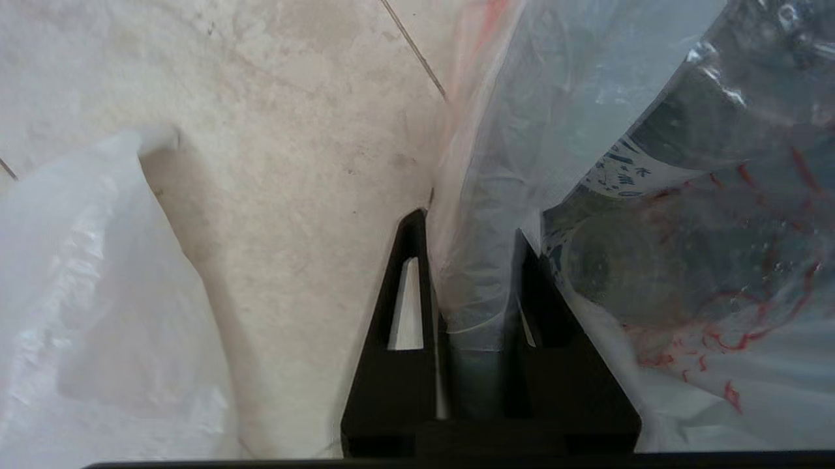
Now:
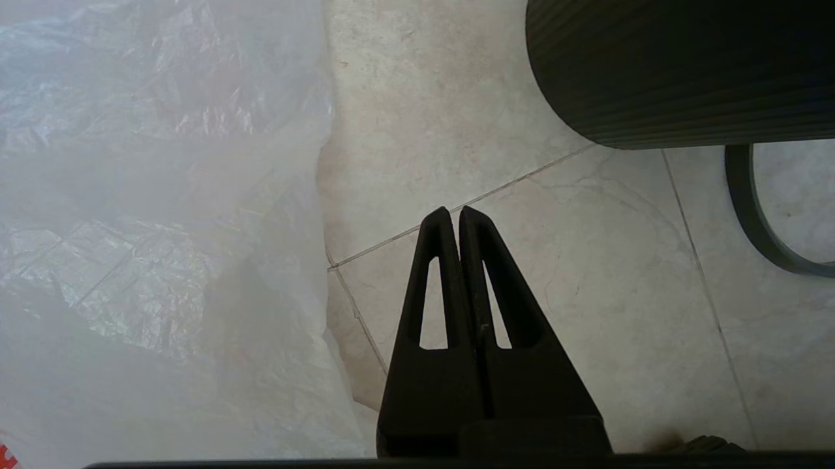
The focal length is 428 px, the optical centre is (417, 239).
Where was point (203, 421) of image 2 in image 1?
out of view
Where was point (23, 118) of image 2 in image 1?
out of view
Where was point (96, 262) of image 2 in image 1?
out of view
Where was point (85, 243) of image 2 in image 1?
out of view
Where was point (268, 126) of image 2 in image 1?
[163, 405]
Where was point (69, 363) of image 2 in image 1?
out of view
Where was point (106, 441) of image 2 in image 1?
out of view
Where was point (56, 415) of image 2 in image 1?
out of view
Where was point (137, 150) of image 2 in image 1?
out of view
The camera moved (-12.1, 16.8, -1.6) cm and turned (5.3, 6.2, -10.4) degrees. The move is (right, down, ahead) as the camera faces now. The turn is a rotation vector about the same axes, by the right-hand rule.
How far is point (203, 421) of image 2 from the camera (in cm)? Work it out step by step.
Match in image 1: out of view, so can't triangulate
Depth ~ 23.4 cm
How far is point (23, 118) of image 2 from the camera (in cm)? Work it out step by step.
Match in image 1: out of view, so can't triangulate
Depth ~ 17.5 cm
